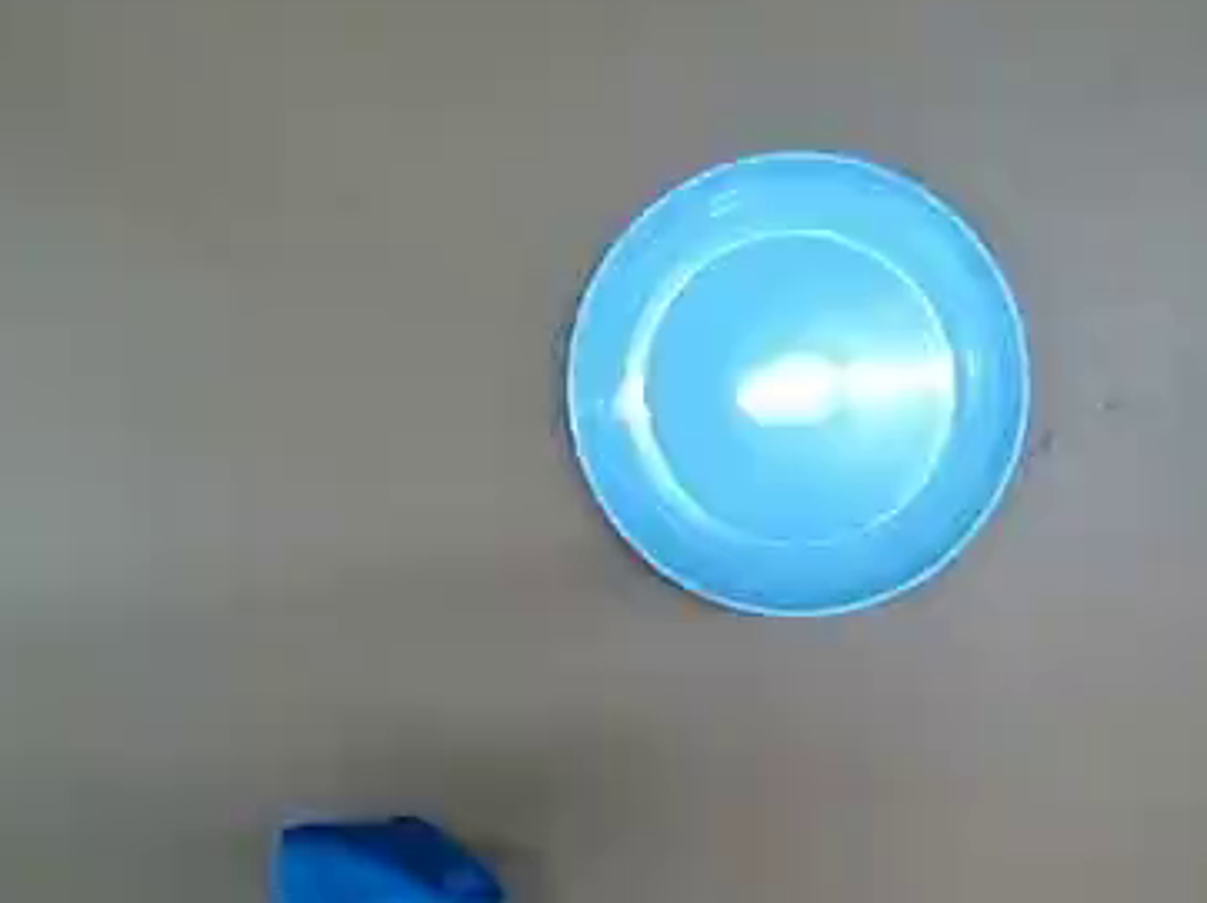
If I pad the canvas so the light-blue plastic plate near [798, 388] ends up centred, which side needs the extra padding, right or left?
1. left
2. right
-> 2
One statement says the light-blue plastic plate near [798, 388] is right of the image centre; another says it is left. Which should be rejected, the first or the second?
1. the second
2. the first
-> 1
